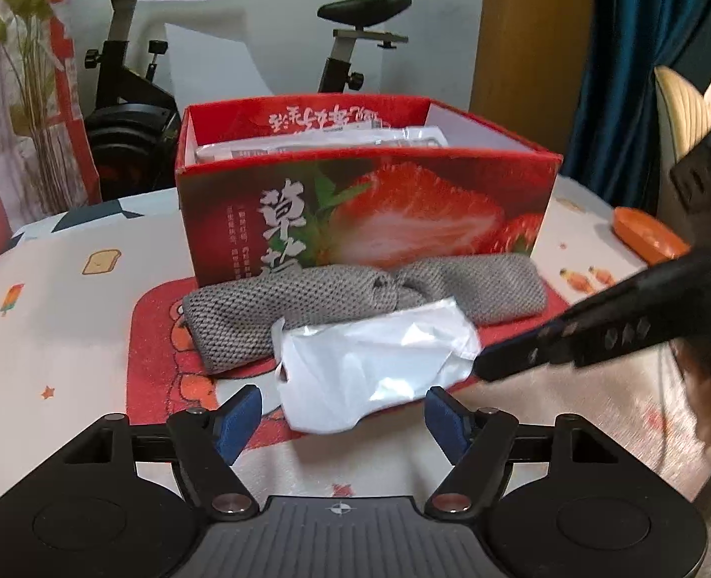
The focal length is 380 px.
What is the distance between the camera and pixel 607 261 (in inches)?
15.66

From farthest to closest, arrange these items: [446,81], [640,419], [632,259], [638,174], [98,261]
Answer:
[446,81] → [638,174] → [632,259] → [98,261] → [640,419]

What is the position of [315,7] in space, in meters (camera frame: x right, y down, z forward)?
(-0.120, -0.912, 0.951)

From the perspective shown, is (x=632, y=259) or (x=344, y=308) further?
(x=632, y=259)

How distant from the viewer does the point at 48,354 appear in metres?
0.223

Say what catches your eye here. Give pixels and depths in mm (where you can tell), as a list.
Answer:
- orange dish (649, 235)
- grey knitted cloth roll (349, 297): 251 mm
- red cartoon mat (159, 357): 240 mm
- white plastic pouch (374, 367)
- red strawberry box (364, 207): 241 mm

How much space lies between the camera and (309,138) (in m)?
0.342

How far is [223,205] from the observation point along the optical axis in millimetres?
204

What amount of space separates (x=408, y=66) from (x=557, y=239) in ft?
2.793

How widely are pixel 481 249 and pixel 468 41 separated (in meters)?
0.703

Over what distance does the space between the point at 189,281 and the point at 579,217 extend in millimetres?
534

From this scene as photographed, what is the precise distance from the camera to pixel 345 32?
0.804 m

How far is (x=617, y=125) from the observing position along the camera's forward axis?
0.700m

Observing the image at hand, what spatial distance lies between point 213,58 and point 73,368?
91.5cm

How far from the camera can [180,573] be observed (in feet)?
0.119

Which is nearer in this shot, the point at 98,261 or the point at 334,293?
the point at 334,293

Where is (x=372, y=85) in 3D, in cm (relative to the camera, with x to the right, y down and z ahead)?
(6.4, -72.2, 118.7)

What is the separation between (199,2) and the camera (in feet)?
2.671
